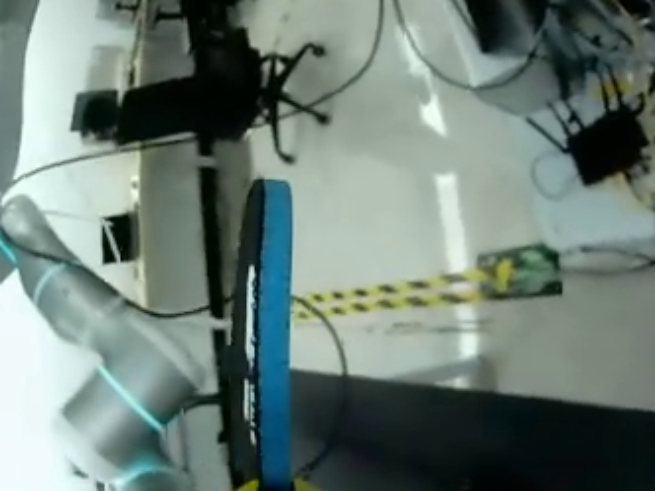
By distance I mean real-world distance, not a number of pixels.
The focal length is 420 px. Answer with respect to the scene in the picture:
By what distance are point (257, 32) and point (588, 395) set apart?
2.834 m

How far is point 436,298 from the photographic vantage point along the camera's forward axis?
1413 mm

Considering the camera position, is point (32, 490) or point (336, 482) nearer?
point (336, 482)

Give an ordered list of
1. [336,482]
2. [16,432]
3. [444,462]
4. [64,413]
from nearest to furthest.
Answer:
[64,413]
[444,462]
[336,482]
[16,432]

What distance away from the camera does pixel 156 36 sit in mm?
2938

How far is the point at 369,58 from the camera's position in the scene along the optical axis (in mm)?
1653

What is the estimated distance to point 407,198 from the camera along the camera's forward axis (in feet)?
5.087

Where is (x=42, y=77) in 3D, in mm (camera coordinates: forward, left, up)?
(2748, 2314, 1572)

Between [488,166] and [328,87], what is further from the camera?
[328,87]

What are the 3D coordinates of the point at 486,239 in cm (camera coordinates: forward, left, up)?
(123.8, -49.4, 3.3)

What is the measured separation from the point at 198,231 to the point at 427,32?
246.1 cm

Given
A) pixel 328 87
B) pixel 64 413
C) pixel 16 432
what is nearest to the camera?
pixel 64 413

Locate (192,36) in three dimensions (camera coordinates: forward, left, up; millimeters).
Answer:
(1617, 554, 952)

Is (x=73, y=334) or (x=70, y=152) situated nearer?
(x=73, y=334)

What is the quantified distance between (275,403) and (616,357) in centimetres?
108.1

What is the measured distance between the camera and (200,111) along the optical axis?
5.732 feet

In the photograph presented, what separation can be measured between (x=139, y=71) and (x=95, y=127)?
1.298 metres

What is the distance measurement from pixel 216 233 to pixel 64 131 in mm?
1561

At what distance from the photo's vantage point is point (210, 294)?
3.238 metres

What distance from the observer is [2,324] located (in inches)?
90.36

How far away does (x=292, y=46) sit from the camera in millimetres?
2258

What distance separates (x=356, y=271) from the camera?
1.827 metres

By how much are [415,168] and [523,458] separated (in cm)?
129.7
